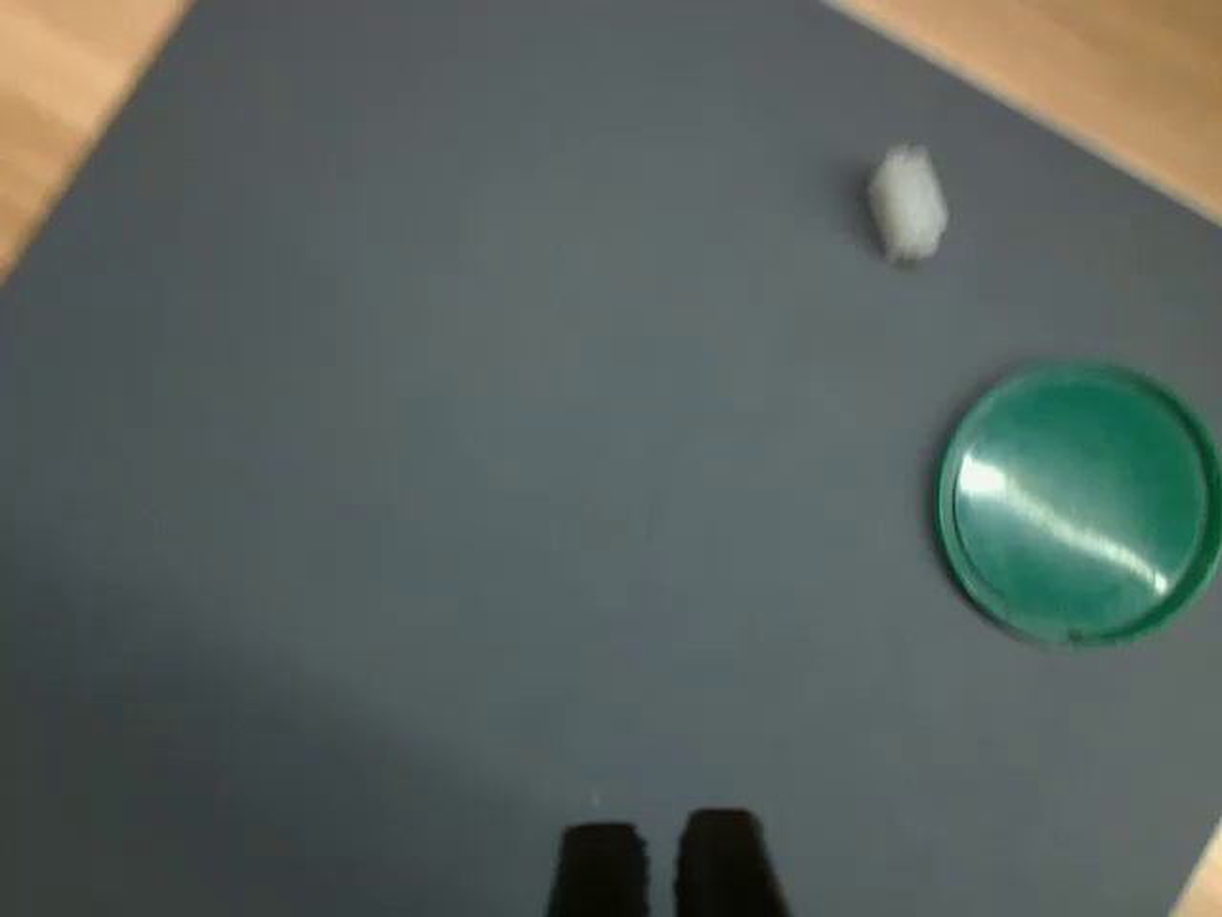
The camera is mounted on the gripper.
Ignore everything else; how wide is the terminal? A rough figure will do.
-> 22 millimetres
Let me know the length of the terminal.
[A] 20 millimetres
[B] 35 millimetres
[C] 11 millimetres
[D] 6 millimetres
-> B
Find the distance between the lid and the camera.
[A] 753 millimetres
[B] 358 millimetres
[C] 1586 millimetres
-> B
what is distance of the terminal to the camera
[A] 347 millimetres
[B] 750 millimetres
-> A
